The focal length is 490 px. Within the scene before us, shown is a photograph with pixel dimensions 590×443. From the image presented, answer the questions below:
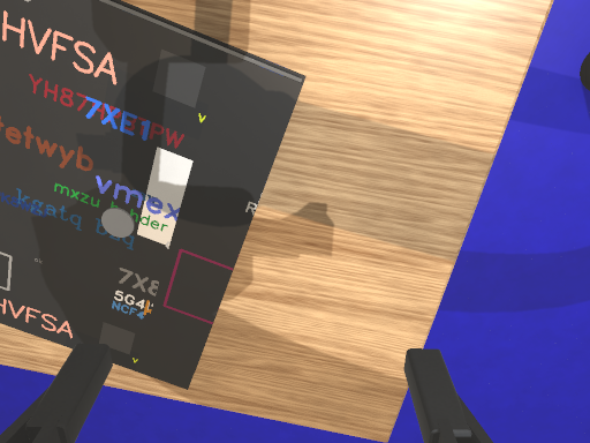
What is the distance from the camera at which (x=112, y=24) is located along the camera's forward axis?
23.6 centimetres

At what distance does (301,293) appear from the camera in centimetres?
32.3

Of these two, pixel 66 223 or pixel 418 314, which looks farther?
pixel 418 314

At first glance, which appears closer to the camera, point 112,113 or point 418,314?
point 112,113

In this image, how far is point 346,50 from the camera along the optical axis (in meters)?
0.24

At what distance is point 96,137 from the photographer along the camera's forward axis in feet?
0.88

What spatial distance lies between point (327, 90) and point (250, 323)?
17.1 cm

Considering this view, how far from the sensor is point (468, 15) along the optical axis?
0.23 meters

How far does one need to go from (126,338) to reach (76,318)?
0.119ft

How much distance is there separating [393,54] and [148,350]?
25.2cm

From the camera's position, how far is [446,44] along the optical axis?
0.778ft

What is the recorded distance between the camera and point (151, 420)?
1.49 metres

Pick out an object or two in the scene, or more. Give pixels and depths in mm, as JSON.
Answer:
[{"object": "coin", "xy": [118, 222], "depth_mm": 290}, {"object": "book", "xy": [140, 154], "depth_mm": 268}]

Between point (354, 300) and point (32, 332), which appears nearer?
point (354, 300)

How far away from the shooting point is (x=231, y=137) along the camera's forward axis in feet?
0.84

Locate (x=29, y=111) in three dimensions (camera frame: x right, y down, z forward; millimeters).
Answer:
(-144, -60, 264)

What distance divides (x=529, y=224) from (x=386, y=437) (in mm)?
780

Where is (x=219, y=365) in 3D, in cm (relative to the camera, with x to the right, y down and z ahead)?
(-5.7, 10.8, 36.5)
